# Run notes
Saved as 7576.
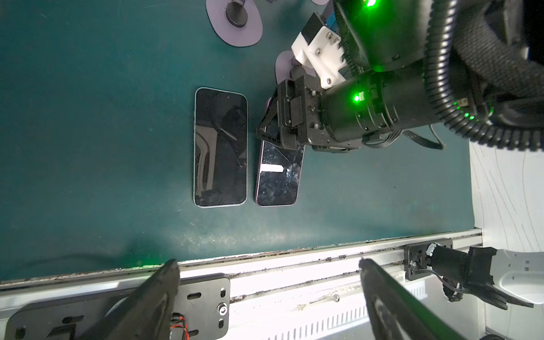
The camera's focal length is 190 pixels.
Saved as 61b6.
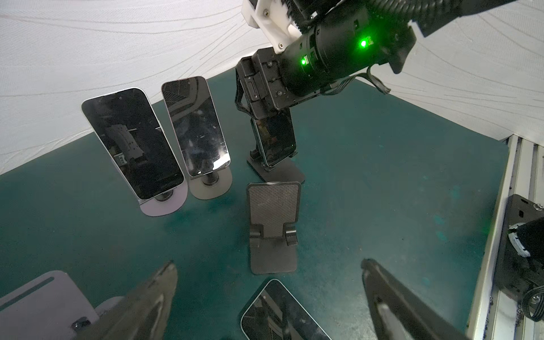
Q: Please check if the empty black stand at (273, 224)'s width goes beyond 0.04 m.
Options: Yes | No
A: Yes
